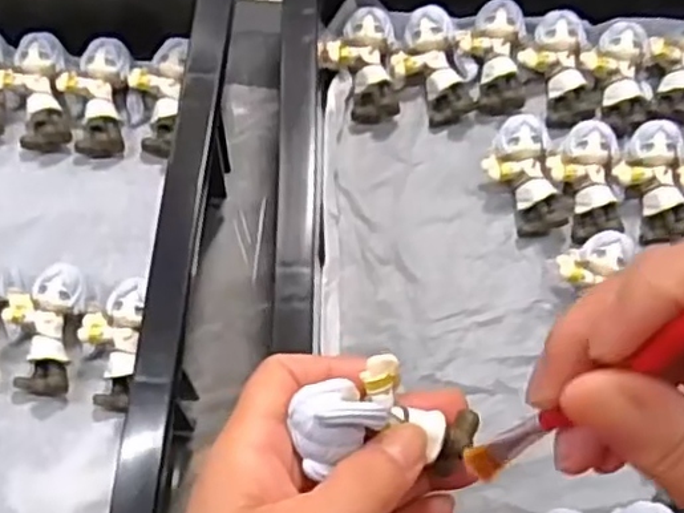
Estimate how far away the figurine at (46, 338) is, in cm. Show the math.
Edges: (62, 263), (37, 396)
Actual span ≈ 6.6 cm
Span in the image = sqrt((62 - 37)^2 + (396 - 263)^2) = 135 px
Focal length ≈ 800 px
Depth = focal length * actual span / span in the image = 800 * 6.6 / 135 = 39.1 cm
